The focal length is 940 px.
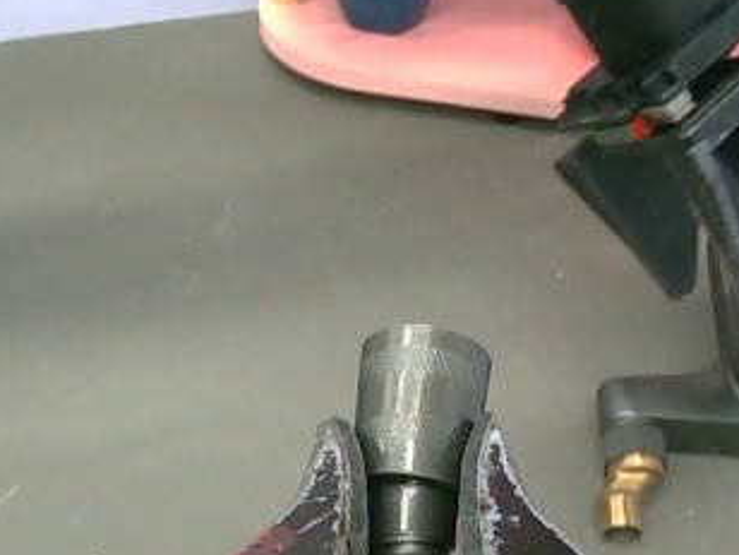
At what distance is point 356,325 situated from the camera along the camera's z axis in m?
0.49

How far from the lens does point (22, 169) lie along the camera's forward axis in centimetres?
57.8

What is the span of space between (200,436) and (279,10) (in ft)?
1.19

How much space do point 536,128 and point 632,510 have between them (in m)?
0.32

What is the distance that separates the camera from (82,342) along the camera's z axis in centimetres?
47.6

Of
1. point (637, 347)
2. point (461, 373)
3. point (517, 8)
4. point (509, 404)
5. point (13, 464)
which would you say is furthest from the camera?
point (517, 8)

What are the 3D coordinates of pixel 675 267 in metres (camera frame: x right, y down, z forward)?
(0.134, -0.004, 0.401)

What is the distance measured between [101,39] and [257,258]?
266mm

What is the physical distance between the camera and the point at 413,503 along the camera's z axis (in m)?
0.11

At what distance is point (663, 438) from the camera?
410 mm

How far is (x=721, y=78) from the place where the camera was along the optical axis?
1.070 ft

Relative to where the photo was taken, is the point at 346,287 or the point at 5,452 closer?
the point at 5,452

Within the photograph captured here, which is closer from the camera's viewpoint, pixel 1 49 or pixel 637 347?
pixel 637 347

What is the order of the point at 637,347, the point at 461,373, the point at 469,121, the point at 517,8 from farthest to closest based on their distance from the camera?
the point at 517,8 → the point at 469,121 → the point at 637,347 → the point at 461,373

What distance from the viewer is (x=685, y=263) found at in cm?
40.3

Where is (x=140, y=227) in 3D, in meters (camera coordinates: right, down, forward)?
(-0.128, -0.028, 0.544)

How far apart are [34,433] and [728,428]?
0.32 metres

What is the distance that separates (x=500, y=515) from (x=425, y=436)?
0.116 ft

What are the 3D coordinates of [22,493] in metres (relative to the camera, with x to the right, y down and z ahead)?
(-0.147, 0.092, 0.408)

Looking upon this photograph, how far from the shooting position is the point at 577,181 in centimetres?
39.3

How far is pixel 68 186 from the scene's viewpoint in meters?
0.57

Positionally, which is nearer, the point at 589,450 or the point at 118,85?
the point at 589,450

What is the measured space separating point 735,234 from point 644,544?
0.499ft
